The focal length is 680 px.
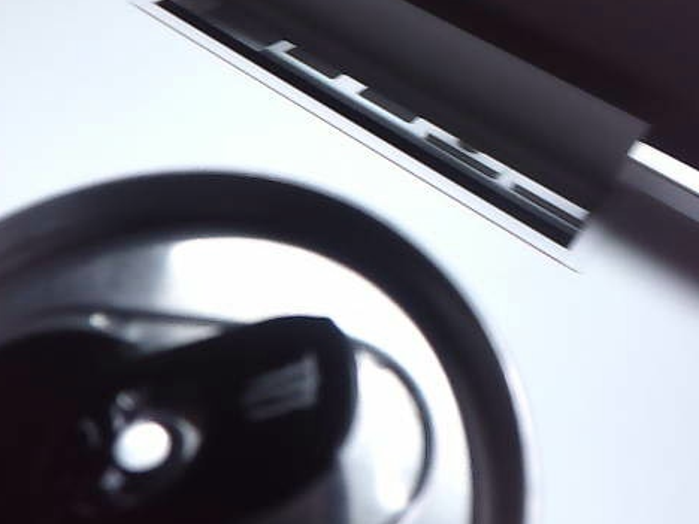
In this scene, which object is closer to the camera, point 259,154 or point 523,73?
point 259,154

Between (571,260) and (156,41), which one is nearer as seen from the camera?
(571,260)

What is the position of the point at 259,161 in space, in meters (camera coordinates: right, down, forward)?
(-0.058, -0.064, 0.428)

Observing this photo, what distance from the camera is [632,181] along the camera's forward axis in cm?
50.4

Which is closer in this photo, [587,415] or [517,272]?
[587,415]

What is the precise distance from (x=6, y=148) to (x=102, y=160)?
2.10 inches

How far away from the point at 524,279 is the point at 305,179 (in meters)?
0.147

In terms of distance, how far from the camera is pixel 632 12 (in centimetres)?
44.3

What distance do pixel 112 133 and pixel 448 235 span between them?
21.8cm

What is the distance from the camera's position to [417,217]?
0.425m

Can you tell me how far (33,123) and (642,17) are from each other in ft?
1.281

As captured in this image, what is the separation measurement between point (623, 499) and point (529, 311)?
0.108 metres

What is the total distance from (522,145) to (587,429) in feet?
0.754

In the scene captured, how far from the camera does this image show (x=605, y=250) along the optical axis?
44.4 cm

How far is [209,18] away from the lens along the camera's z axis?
530mm

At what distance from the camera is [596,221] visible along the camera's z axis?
0.461 metres

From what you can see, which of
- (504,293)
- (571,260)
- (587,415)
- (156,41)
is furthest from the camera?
(156,41)

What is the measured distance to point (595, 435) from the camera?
342 millimetres

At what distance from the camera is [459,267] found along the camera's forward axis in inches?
15.80

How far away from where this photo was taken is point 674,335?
15.90 inches

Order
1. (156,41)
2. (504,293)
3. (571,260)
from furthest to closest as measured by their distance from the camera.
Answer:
(156,41) → (571,260) → (504,293)

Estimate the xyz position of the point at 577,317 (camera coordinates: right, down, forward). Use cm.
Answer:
(13.0, 3.1, 39.6)

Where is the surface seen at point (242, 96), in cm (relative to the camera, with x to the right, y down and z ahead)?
(-7.6, -11.7, 47.4)
